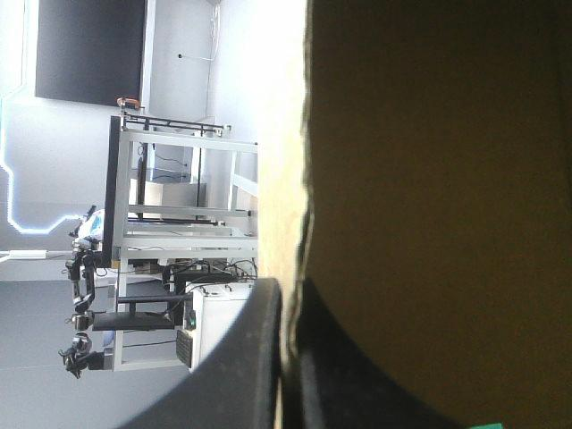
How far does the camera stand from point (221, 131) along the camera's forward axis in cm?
450.7

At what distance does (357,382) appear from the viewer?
70 mm

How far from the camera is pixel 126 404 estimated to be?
3.225 metres

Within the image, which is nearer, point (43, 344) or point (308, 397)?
point (308, 397)

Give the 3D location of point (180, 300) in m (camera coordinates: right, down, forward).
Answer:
(-0.614, 0.656, 2.683)

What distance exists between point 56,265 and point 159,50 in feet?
7.919

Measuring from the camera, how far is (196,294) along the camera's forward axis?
2565mm

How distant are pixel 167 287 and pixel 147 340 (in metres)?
0.432

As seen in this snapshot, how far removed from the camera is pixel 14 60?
4.066m

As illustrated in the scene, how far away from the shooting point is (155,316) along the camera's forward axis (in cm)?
260.4

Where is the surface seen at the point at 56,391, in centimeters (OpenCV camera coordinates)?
(-159.8, 141.5, 316.3)

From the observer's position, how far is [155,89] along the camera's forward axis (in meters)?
4.668

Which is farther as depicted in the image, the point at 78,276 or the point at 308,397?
the point at 78,276

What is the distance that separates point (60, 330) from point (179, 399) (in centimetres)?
431.4

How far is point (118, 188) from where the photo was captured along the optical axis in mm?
2277

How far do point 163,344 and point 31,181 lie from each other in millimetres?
2182

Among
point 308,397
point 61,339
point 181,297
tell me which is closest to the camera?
point 308,397
